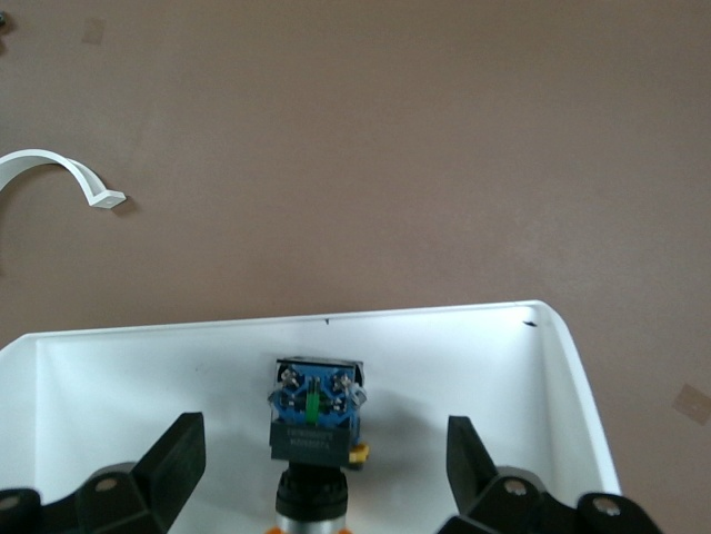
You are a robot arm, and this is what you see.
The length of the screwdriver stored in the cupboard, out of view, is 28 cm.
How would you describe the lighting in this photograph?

The lighting is soft and fairly even, with only faint shadows.

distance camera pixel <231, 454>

approximately 8.2 inches

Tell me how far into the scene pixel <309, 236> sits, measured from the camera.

approximately 16.7 inches

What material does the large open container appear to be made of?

The container appears to be made of white plastic.

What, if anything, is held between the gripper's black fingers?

Nothing; the fingers are open.

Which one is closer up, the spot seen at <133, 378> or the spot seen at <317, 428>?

the spot seen at <317, 428>

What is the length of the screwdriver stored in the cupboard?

The screwdriver is stated to be 28 cm long.

